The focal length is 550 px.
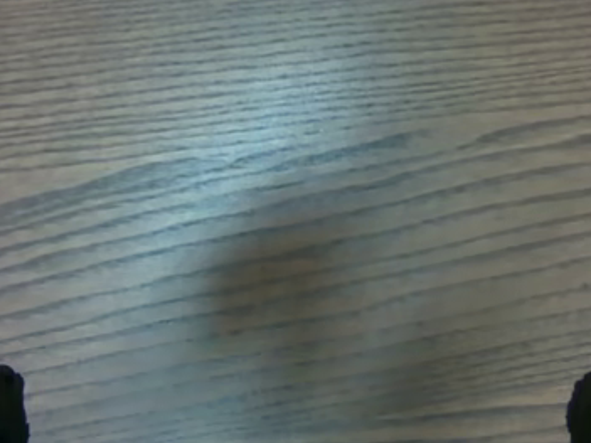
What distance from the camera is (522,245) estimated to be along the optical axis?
0.773 ft

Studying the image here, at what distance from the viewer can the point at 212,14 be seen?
229 millimetres

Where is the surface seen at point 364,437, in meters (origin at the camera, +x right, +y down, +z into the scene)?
(0.030, 0.092, 0.238)

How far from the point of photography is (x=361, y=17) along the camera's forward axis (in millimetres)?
230

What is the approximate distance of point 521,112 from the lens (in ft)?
0.76

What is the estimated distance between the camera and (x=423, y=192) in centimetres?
23.4

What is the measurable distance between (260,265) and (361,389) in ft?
0.23

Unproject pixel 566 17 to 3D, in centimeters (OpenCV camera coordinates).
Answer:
(11.9, -8.9, 23.2)

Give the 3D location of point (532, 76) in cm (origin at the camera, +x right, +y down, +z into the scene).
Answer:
(10.4, -6.3, 23.2)

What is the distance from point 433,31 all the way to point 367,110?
4.5 centimetres

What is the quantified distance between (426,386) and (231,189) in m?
0.12

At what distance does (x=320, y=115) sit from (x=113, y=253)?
4.13 inches

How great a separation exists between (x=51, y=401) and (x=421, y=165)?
0.18 metres

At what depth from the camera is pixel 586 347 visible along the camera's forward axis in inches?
9.37

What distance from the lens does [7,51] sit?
228 millimetres

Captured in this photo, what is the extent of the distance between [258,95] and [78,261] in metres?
0.10

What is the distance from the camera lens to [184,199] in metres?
0.23

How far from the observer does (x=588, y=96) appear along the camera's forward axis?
0.23 m
